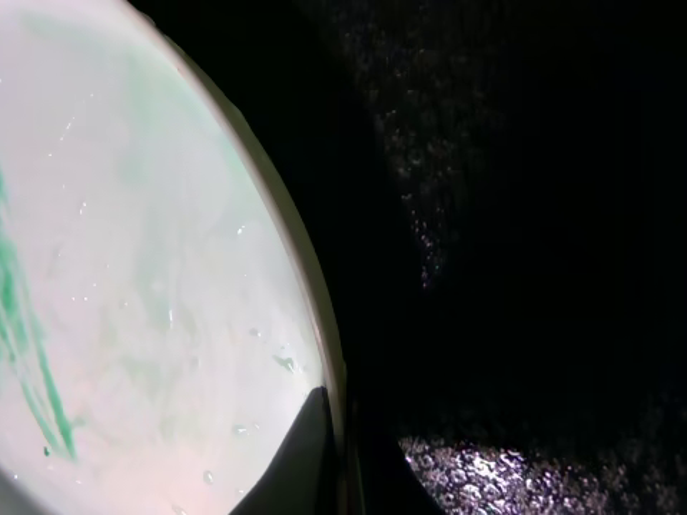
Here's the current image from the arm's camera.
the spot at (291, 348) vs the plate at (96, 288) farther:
the plate at (96, 288)
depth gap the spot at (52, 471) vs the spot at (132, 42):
2 inches
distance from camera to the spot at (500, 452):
4 inches
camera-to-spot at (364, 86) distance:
3 inches
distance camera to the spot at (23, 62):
4 inches
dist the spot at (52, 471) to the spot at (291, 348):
4 inches
